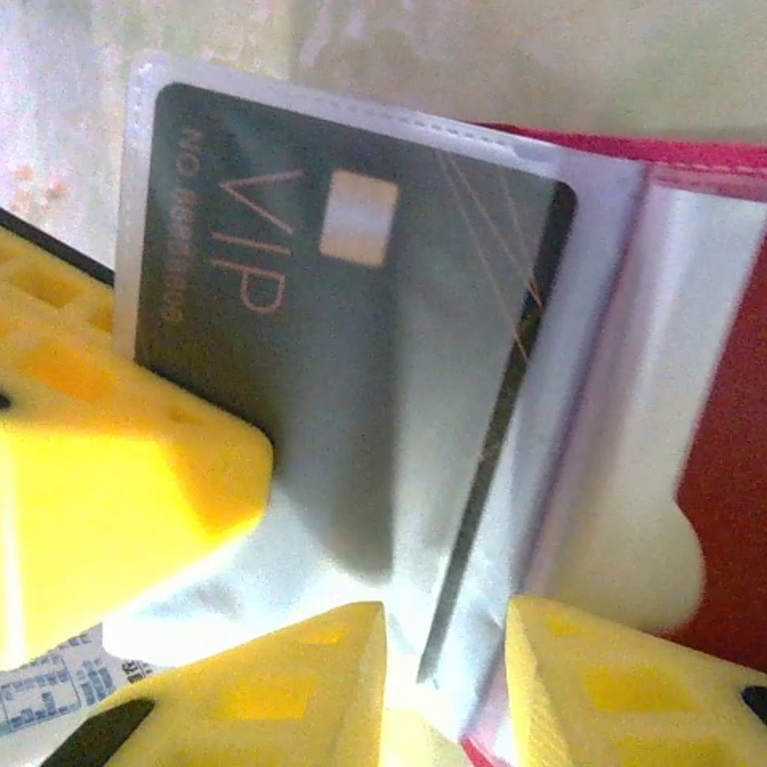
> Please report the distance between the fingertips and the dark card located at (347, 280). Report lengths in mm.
54 mm.
